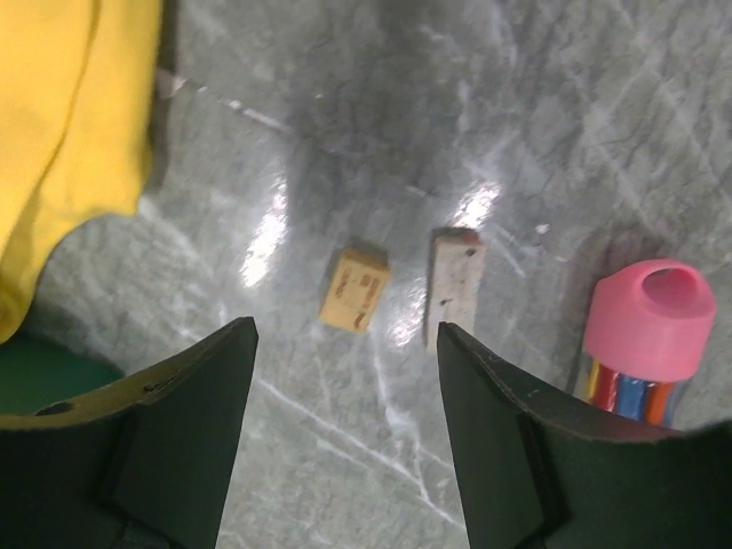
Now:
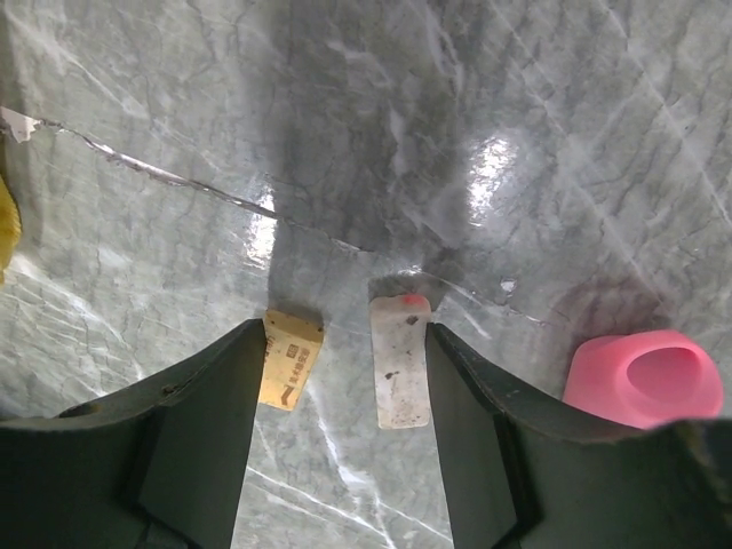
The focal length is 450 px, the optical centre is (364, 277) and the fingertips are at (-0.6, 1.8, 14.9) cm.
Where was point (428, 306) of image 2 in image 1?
[482, 242]
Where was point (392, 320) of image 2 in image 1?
[455, 251]
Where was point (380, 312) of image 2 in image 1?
[445, 244]
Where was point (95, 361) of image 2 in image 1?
[185, 299]
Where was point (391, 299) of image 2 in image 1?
[449, 237]
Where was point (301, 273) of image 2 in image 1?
[376, 215]
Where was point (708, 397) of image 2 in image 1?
[704, 306]
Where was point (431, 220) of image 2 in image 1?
[485, 170]
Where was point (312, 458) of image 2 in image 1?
[363, 398]
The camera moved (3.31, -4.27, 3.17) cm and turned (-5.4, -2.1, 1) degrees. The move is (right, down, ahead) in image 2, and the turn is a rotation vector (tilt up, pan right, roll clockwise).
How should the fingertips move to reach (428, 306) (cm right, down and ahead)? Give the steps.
In image 1: (482, 242)
Lens distortion: small
With the camera's turn undone = (482, 242) rotated by (5.4, 2.1, -1) degrees = (500, 196)
Disparity in y = 196 - 306 = -110 px
Pixels from centre = 196 - 277 = -81 px
Depth = (focal length * move down - pixels from centre * move ahead) / disparity = (450 * (-4.27) - (-81) * 3.17) / (-110) = (-1921.5 - (-256.77)) / (-110) = -1664.73 / (-110) = 15.1 cm
Right of the camera = (x - centre x) * depth / focal length = (428 - 364) * 15.1 / 450 = 2.1 cm
Down from the camera = (y - centre y) * depth / focal length = (306 - 277) * 15.1 / 450 = 1.0 cm
From the fingertips = (right, down, depth) - fingertips = (2.1, 1.0, 15.1) - (-0.6, 1.8, 14.9) = (2.7, -0.8, 0.2) cm
Would the fingertips close on that exact spot? maybe
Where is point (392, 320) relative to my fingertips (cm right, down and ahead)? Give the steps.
In image 1: (455, 251)
Lens distortion: small
With the camera's turn undone = (455, 251) rotated by (5.4, 2.1, -1) degrees = (472, 206)
Disparity in y = 206 - 320 = -114 px
Pixels from centre = 206 - 277 = -71 px
Depth = (focal length * move down - pixels from centre * move ahead) / disparity = (450 * (-4.27) - (-71) * 3.17) / (-114) = (-1921.5 - (-225.07)) / (-114) = -1696.43 / (-114) = 14.9 cm
Right of the camera = (x - centre x) * depth / focal length = (392 - 364) * 14.9 / 450 = 0.9 cm
Down from the camera = (y - centre y) * depth / focal length = (320 - 277) * 14.9 / 450 = 1.4 cm
From the fingertips = (right, down, depth) - fingertips = (0.9, 1.4, 14.9) - (-0.6, 1.8, 14.9) = (1.5, -0.4, 0.0) cm
Would the fingertips close on that exact spot? yes
